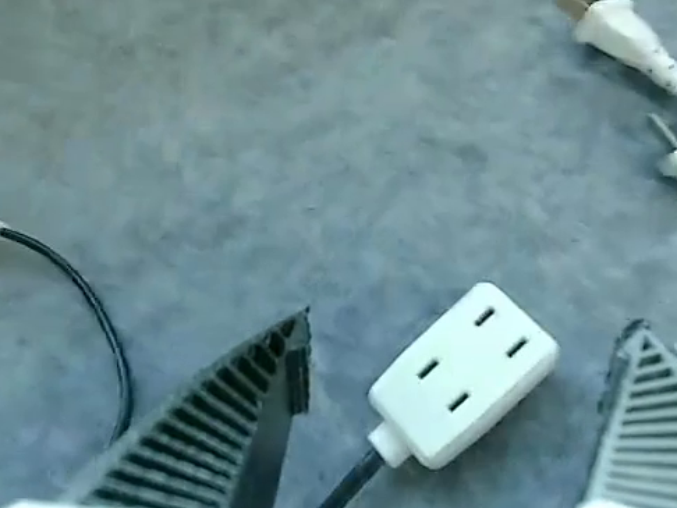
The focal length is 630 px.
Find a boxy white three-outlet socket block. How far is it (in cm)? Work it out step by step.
Pixel: (464, 379)
Edges: (422, 333), (501, 417)
Apparent size = sqrt((501 - 422)^2 + (417 - 333)^2) = 115 px
Actual size ≈ 2.9 cm
Distance from the camera = focal length * actual size / apparent size = 630 * 2.9 / 115 = 15.9 cm
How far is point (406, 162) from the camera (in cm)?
20.7
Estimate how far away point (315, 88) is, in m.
0.227
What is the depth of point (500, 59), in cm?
21.1
